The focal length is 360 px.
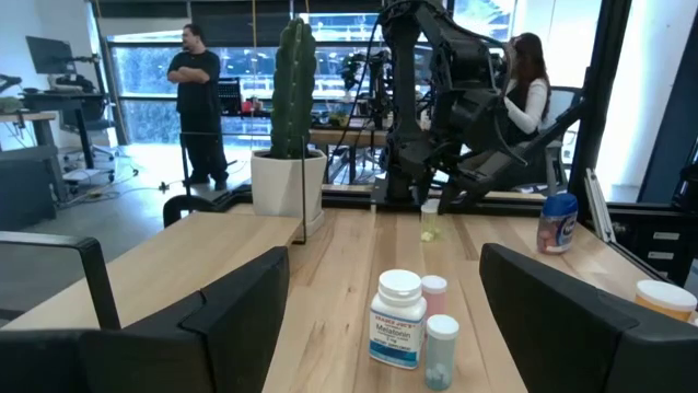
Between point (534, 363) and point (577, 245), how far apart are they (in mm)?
622

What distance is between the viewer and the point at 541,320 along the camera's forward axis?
0.08 m

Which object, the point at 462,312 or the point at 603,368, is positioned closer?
the point at 603,368

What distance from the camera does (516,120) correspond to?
74.19 inches

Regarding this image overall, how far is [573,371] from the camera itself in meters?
0.07

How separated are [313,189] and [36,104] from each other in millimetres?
4080

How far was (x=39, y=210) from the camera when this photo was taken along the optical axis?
9.603 feet

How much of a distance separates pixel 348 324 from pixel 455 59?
14.90 inches

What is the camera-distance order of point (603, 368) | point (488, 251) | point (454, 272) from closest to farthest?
point (603, 368) < point (488, 251) < point (454, 272)

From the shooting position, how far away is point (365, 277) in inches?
19.47

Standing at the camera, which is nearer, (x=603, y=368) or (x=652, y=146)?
(x=603, y=368)

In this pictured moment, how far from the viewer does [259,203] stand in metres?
0.61

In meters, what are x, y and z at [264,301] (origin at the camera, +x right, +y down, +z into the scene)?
(-0.020, 0.025, 0.083)

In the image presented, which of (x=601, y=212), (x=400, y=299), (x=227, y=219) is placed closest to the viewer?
(x=400, y=299)

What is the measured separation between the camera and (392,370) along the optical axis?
330mm

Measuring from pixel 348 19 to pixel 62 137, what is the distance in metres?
3.32

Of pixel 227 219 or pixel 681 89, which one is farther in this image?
pixel 681 89

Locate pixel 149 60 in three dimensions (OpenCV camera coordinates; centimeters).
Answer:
(-248.8, -169.1, 441.4)

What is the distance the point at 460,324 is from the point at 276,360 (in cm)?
20.3

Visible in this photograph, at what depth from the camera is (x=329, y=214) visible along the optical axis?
74.2cm

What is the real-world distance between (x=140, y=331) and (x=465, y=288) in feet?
1.52

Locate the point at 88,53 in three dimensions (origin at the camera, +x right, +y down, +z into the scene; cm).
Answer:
(-279.0, -153.2, 378.6)

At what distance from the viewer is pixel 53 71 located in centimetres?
344.6
